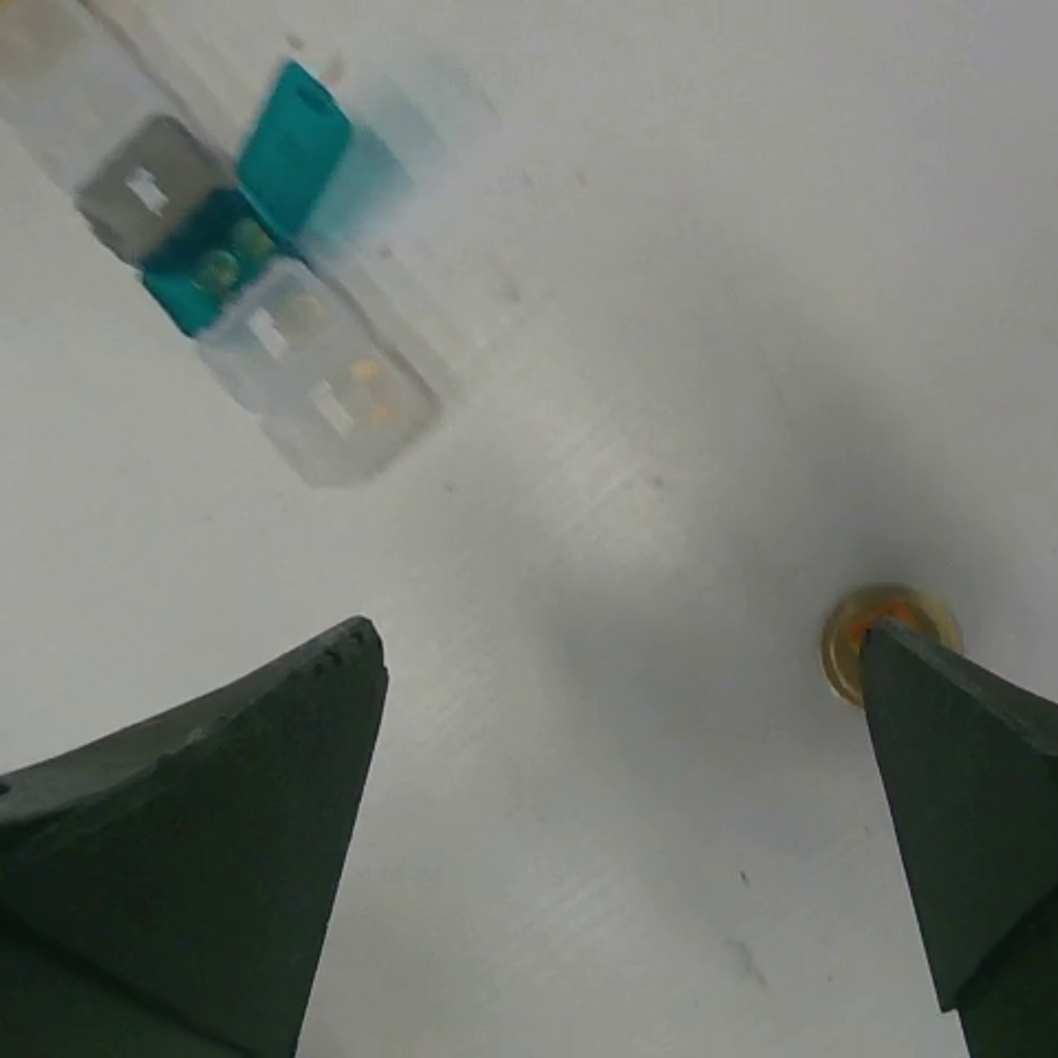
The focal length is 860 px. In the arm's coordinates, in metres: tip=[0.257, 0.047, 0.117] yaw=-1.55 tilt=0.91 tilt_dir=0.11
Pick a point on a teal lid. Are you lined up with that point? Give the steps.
Teal lid: pixel (303, 133)
Going straight down, the gripper lands at: (667, 603)
Error right in the picture ≈ -0.094 m
Error up in the picture ≈ 0.126 m
Picture right, in the arm's axes = (cos(yaw), sin(yaw)) = (cos(-1.55), sin(-1.55)) = (0.021, -1.000)
Picture up, in the arm's axes = (-sin(yaw), cos(yaw)) = (1.000, 0.021)
Move = error right × picture right + error up × picture up = -0.094 × (0.021, -1.000) + 0.126 × (1.000, 0.021) = (0.124, 0.097) m
New position = tip + move = (0.257, 0.047) + (0.124, 0.097) = (0.381, 0.144) m
Length of the move = √(0.124² + 0.097²) = 0.157 m
Lined up (within 0.02 m)? 0.157 ≥ 0.02, so no
